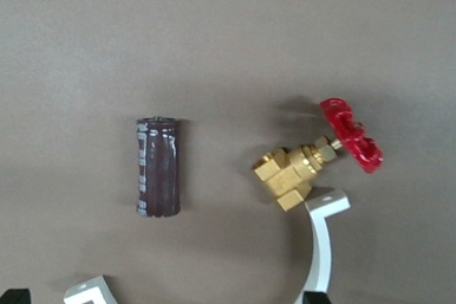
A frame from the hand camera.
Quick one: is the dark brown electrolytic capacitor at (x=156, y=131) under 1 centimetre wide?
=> No.
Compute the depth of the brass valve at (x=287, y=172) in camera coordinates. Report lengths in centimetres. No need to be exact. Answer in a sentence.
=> The brass valve at (x=287, y=172) lies at roughly 29 centimetres from the camera.
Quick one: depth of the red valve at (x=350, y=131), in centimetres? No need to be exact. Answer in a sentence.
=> The estimated depth of the red valve at (x=350, y=131) from the camera is 27 centimetres.
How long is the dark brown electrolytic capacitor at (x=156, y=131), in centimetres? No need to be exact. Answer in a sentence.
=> The overall length of the dark brown electrolytic capacitor at (x=156, y=131) works out to 6 centimetres.
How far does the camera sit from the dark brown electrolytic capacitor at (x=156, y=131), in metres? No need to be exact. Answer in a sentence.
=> The depth of the dark brown electrolytic capacitor at (x=156, y=131) is 0.28 metres.
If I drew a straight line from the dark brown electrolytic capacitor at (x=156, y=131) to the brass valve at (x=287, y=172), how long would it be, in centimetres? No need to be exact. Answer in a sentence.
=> The distance from the dark brown electrolytic capacitor at (x=156, y=131) to the brass valve at (x=287, y=172) is 9 centimetres.
